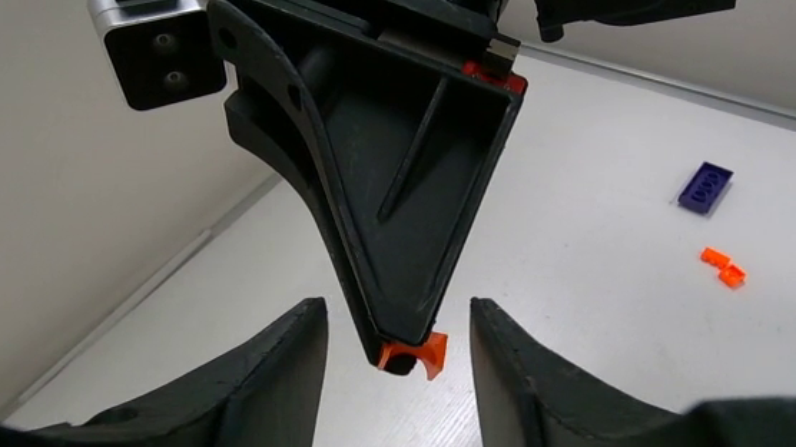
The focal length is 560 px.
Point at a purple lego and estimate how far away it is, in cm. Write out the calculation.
Pixel: (706, 188)
Endpoints: (690, 178), (720, 198)
Size in pixels = √((720 − 690)² + (198 − 178)²) = 36 px
Actual size ≈ 3.5 cm
Depth = focal length × actual size / size in pixels = 560 × 3.5 / 36 = 54.4 cm
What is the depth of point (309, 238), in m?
0.590
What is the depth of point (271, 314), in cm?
53.2
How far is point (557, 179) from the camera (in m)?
0.609
